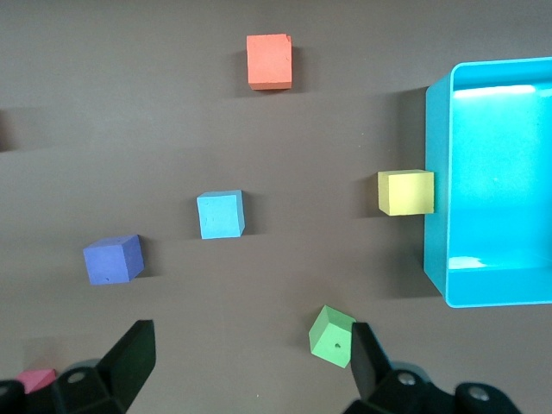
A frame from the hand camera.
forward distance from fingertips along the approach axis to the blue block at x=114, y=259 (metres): 0.34
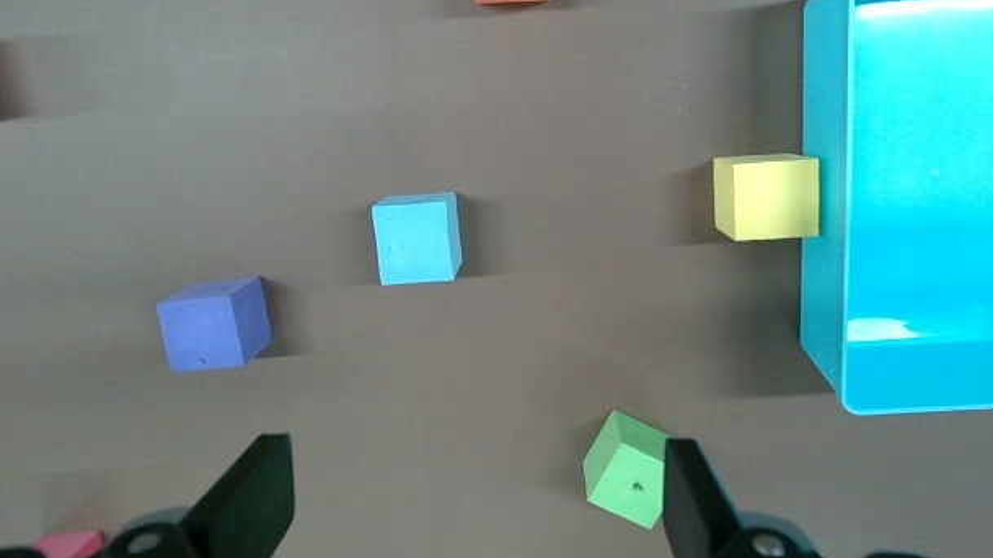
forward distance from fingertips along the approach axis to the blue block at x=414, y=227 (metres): 0.33
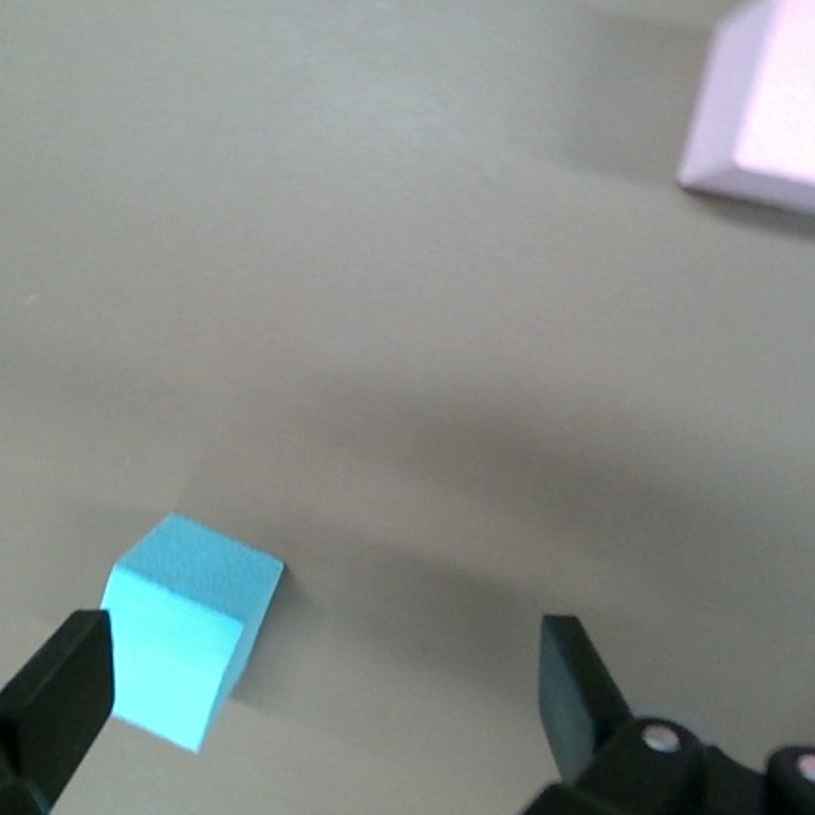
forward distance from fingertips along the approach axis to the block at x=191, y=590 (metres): 0.13
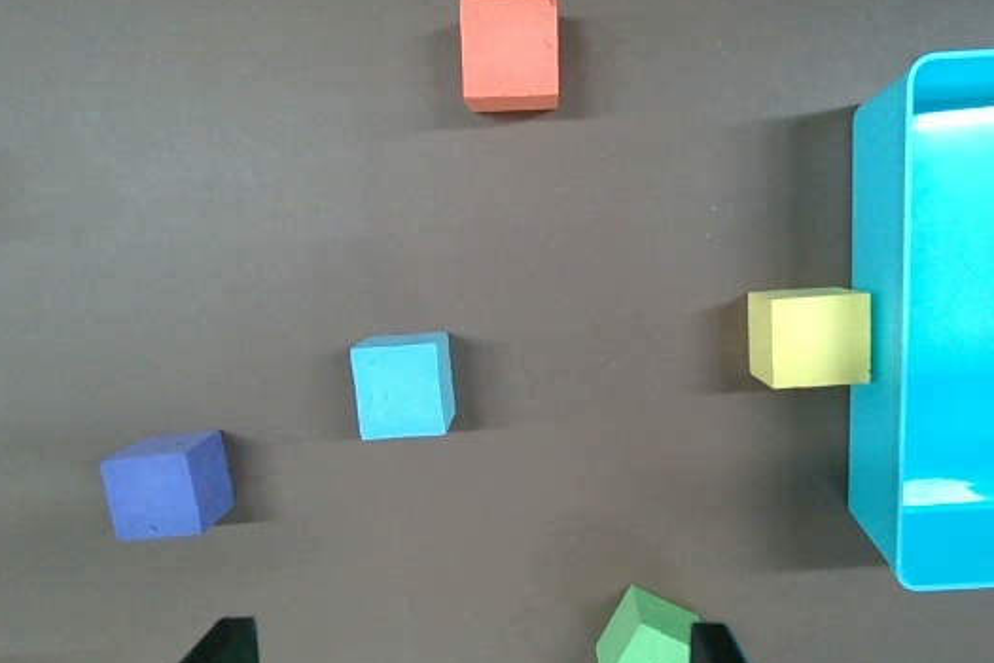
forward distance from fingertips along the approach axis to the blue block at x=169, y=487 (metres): 0.34
